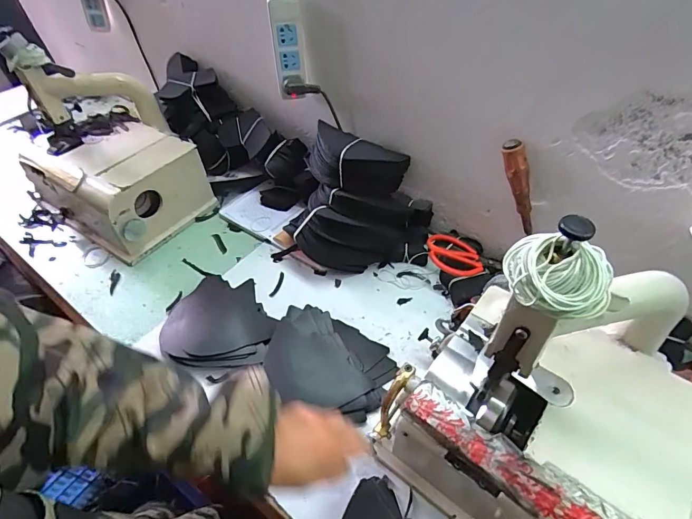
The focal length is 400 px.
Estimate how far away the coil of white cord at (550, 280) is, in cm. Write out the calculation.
Edges: (503, 273), (614, 273)
True size ≈ 8.3 cm
Apparent size = 614 - 503 = 111 px
Distance = focal length × true size / apparent size = 400 × 8.3 / 111 = 29.9 cm
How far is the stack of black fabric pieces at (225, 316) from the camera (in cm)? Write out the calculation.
Edges: (164, 321), (277, 321)
True size ≈ 19.2 cm
Apparent size = 277 - 164 = 113 px
Distance = focal length × true size / apparent size = 400 × 19.2 / 113 = 68.0 cm
